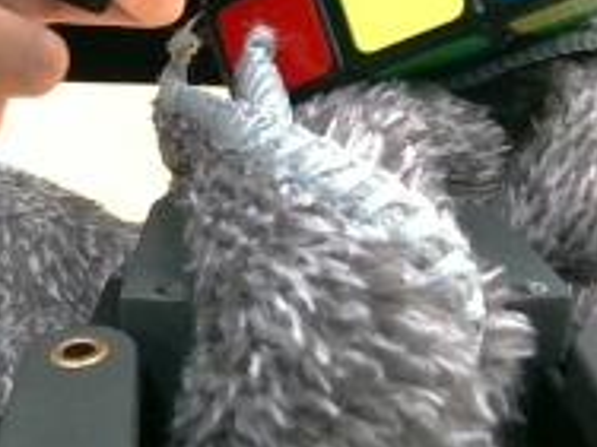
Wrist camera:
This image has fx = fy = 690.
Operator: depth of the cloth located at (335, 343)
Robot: That's 67 millimetres.
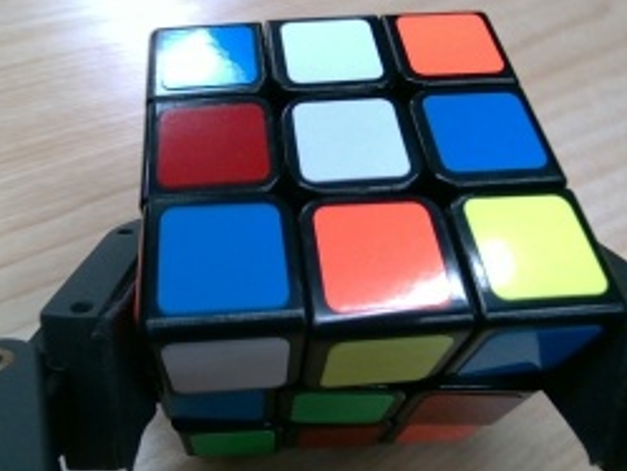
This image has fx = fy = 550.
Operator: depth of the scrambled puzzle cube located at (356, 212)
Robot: That's 66 millimetres.
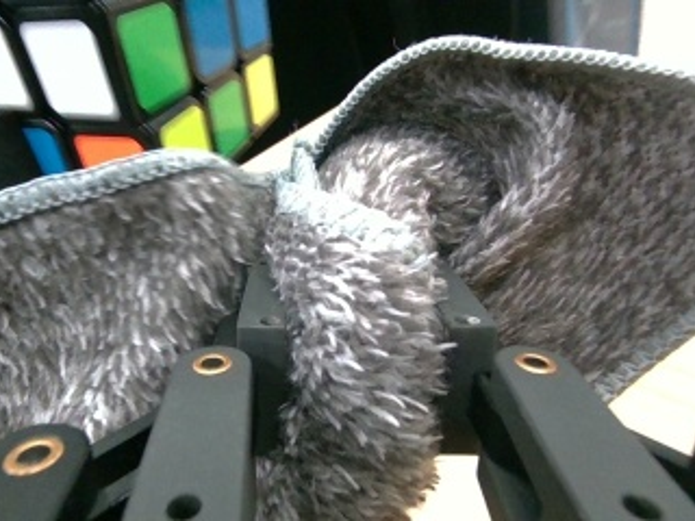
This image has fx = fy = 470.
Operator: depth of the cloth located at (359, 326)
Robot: That's 74 millimetres.
